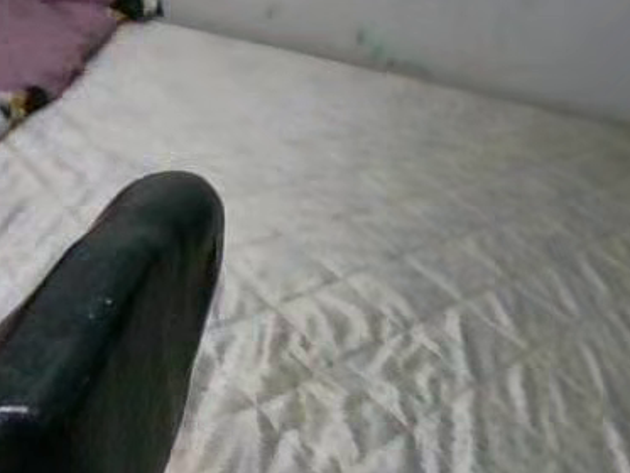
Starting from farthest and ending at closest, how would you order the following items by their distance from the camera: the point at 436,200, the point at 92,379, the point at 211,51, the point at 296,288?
1. the point at 211,51
2. the point at 436,200
3. the point at 296,288
4. the point at 92,379

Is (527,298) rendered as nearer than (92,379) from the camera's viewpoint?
No

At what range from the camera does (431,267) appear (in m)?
0.824

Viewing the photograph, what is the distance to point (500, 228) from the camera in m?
0.930

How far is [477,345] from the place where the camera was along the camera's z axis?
2.359ft

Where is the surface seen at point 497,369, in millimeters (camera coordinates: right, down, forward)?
(186, 135, 695)

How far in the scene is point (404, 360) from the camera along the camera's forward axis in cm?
68.5

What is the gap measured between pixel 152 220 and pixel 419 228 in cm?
82.3

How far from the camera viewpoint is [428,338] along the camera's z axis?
71.7 cm

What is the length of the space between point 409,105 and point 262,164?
1.325 ft

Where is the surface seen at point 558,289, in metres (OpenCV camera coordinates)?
(0.303, 0.067, 0.833)

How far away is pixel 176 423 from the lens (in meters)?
0.096

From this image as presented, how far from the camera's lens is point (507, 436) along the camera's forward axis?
622mm

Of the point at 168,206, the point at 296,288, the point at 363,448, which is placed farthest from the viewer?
the point at 296,288

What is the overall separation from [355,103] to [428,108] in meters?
0.149

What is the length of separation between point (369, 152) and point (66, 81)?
46.2cm

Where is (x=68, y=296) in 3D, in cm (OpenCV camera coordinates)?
(-2.4, 0.6, 7.1)

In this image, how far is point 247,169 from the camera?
0.944m

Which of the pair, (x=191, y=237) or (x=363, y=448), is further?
(x=363, y=448)

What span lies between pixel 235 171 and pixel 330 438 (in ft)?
1.457

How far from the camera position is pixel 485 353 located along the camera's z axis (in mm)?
712

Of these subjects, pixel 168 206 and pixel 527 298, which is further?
pixel 527 298

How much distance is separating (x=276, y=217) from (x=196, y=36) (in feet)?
2.078
